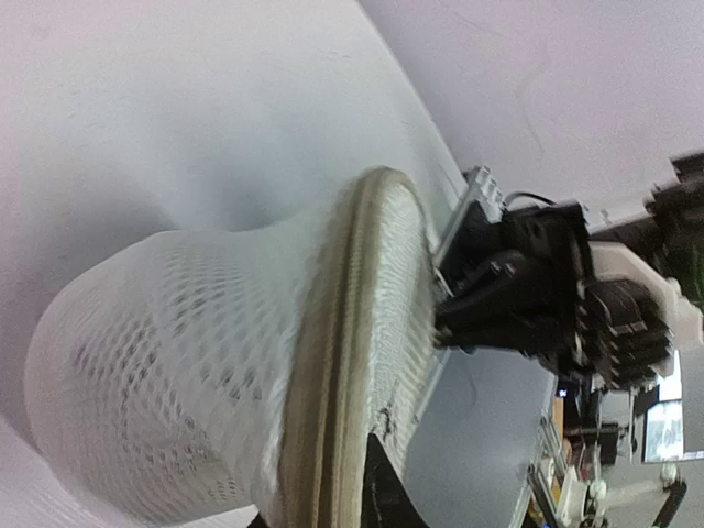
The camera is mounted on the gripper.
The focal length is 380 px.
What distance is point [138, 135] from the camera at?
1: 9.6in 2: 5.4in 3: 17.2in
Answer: 1: 9.6in
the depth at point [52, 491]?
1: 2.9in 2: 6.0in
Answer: 2: 6.0in
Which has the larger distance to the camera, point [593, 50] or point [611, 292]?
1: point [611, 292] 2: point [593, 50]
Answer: 2: point [593, 50]
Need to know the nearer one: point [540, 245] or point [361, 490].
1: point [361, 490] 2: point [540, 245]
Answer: 1: point [361, 490]
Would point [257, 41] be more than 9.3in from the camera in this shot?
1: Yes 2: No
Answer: 1: Yes
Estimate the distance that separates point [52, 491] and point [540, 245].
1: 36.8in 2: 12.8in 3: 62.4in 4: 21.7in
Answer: 2: 12.8in
